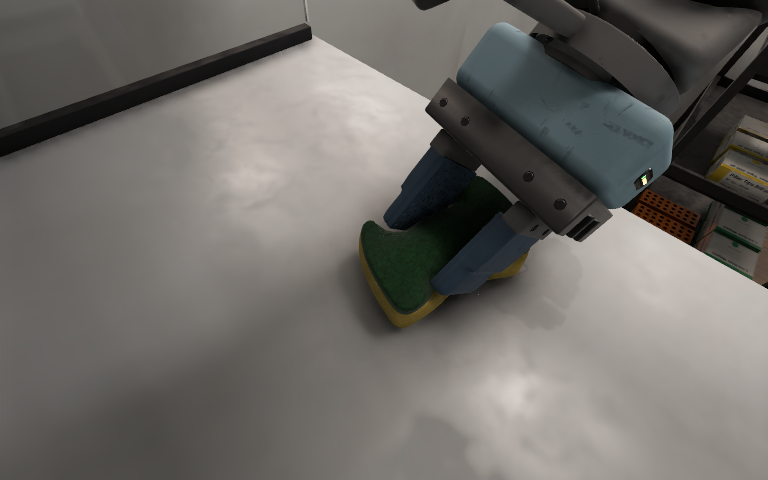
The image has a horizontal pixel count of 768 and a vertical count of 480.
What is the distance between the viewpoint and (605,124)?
12.6cm

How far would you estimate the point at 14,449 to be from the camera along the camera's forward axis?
0.153 meters

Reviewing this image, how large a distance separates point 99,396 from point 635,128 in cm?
26.2

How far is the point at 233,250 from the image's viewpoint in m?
0.219

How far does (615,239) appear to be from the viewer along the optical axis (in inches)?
9.31

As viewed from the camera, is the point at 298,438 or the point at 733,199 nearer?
the point at 298,438

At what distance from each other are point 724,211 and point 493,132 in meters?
1.352

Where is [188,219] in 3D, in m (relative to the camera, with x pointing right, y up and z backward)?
(-0.135, 0.014, -0.232)

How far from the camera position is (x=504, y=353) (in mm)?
187

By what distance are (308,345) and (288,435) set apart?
1.70 inches

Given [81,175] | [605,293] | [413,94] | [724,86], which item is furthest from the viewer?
[724,86]

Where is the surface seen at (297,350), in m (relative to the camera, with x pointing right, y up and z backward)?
(-0.047, -0.060, -0.183)

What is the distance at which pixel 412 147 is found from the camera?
286mm

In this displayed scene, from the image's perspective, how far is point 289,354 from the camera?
182 millimetres

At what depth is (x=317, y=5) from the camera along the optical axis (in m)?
0.513

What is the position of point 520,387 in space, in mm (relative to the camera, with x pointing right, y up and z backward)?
(71, -77, -177)

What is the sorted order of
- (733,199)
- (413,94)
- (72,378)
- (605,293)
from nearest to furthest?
(72,378)
(605,293)
(413,94)
(733,199)

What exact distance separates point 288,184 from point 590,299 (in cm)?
22.0

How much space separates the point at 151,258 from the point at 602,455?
0.272 metres

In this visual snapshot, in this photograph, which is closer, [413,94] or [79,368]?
[79,368]

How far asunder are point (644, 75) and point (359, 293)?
0.541ft

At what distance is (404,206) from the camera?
0.633 feet
